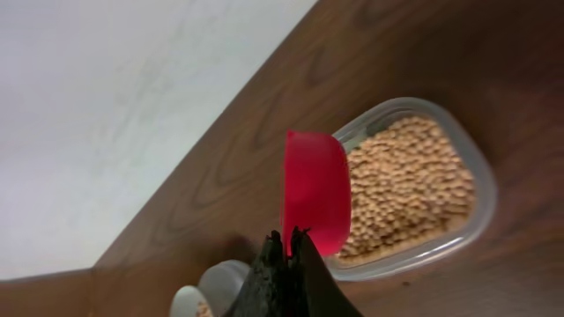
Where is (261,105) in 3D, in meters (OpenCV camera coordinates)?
(-0.028, -0.080, 0.443)

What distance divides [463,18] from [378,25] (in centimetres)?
8.5

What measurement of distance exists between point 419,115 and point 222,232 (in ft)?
1.188

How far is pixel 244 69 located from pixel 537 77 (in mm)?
350

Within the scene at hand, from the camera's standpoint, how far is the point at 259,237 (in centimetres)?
41.3

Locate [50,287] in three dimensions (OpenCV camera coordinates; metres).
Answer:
(-0.726, 0.415, 0.899)

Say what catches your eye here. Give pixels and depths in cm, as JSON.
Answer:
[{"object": "tub", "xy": [484, 198], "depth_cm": 17.4}, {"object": "red scoop", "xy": [315, 190], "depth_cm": 10.9}]

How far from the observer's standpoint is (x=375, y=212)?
0.253 metres

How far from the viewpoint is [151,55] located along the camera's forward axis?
373 mm

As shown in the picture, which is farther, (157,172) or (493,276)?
(157,172)

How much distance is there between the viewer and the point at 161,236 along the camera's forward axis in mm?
633

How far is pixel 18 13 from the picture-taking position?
288mm

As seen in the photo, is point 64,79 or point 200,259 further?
point 200,259

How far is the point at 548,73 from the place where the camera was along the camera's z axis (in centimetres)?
21.4

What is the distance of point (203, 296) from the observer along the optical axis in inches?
13.69

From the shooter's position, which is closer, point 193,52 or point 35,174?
point 193,52

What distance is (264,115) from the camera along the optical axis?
436mm
